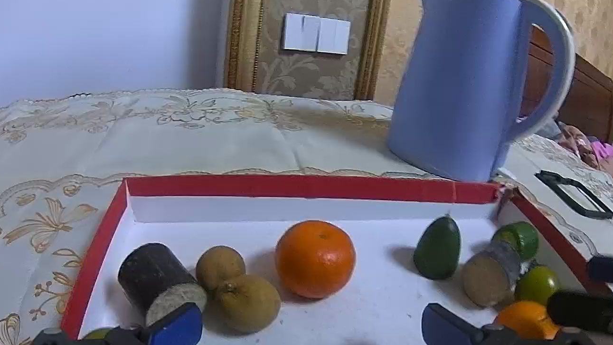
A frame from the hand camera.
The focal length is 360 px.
> Moving straight at a fixed speed, which of the blue kettle at (466,86) or the green pointed fruit at (437,247) would take the camera fewer seconds to touch? Return JSON.
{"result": "the green pointed fruit"}
> In a depth map coloured red for near and blue for far, would the orange at (314,259) be redder than the blue kettle at (466,86)? Return JSON.
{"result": "yes"}
> Cropping away the upper part of the picture bit by bit, which of the green pointed fruit at (437,247) or the blue kettle at (466,86) is the last to remain? Return JSON.
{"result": "the green pointed fruit"}
> Going left to right through the image, is the orange at (314,259) the first of the orange at (314,259) and the blue kettle at (466,86) you would count? Return JSON.
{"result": "yes"}
> If sunlight bounced off a mirror at the blue kettle at (466,86) and landed on the orange at (314,259), which way in the frame would the reflected light travel, left or right? Return JSON.
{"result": "left"}
> Does a band rising from the image's bottom edge touch the orange at (314,259) before it touches the blue kettle at (466,86)? Return JSON.
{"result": "yes"}
